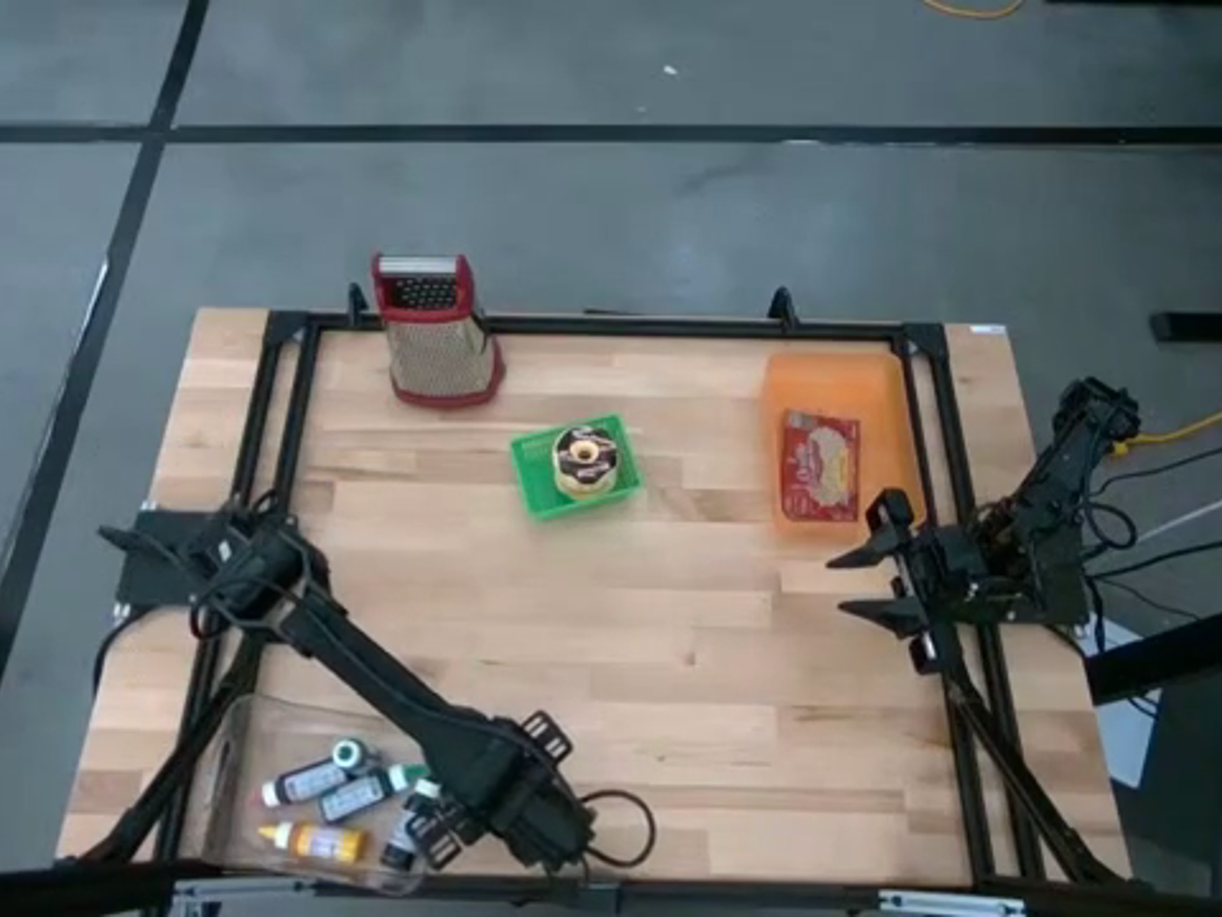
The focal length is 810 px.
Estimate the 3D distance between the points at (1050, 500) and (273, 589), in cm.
79.0
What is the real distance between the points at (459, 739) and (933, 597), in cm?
48.9
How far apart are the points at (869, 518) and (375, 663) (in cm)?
55.1
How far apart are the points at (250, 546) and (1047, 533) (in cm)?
72.8
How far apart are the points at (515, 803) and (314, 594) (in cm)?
24.7
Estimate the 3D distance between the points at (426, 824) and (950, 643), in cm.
53.8
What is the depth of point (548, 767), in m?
0.711
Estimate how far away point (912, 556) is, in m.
0.835
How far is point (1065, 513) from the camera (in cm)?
78.0
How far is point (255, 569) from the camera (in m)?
0.688
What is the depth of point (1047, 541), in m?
0.760
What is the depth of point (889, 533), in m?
0.836
